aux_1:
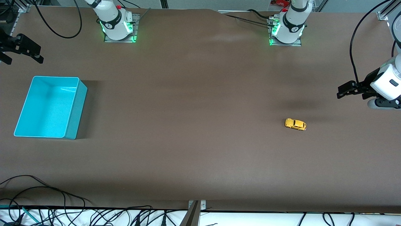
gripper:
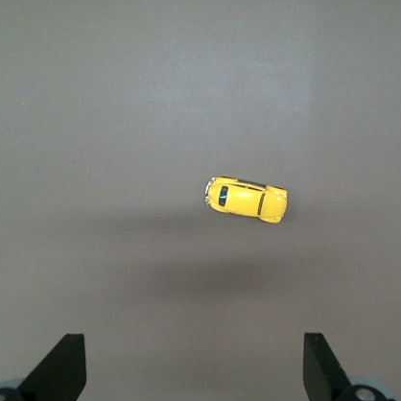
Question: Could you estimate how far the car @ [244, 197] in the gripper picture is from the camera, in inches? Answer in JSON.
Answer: {"estimate_in": 18.6}

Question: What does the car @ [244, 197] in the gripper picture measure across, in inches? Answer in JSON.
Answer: {"estimate_in": 1.7}

